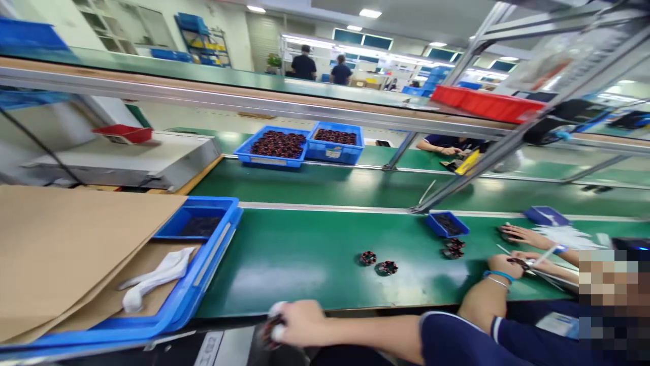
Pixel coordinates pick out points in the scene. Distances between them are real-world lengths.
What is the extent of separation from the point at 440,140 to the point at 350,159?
3.318 feet

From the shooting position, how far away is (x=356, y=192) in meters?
0.874

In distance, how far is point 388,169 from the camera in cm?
106.1

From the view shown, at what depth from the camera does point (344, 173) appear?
1.001 meters

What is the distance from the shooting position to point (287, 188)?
2.690 feet

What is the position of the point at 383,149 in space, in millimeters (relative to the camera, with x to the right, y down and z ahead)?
(555, -491, 1607)

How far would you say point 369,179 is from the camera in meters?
0.937

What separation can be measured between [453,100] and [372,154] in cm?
104.0

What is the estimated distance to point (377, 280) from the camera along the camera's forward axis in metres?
0.518

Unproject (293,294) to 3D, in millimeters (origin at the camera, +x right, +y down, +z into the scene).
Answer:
(-91, 379, 420)

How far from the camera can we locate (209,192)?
0.694m

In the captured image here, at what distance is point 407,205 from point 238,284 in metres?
0.842

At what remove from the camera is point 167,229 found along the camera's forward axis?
42.8cm

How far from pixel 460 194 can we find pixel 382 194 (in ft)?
2.394

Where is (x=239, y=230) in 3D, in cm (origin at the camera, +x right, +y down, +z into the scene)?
(-30.9, 20.6, 56.1)

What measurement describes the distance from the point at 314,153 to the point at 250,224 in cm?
65.5

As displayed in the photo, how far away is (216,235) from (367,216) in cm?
53.1

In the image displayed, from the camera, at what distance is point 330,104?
35.4cm
